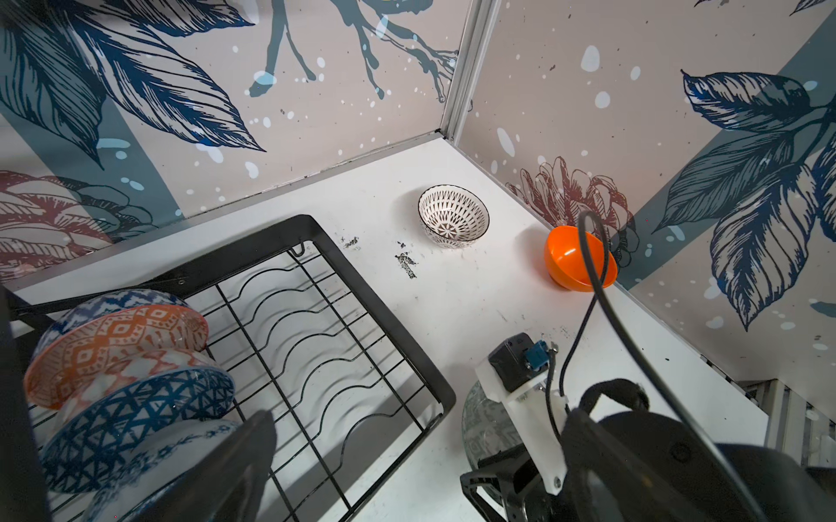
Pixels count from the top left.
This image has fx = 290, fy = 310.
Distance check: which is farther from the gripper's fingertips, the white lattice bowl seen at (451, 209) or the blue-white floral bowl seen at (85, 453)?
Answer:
the white lattice bowl
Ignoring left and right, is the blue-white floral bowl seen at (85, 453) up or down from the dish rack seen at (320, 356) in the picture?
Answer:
down
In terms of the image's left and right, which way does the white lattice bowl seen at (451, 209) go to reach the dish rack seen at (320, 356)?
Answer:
left
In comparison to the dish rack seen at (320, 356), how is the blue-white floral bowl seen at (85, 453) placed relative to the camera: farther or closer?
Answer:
closer
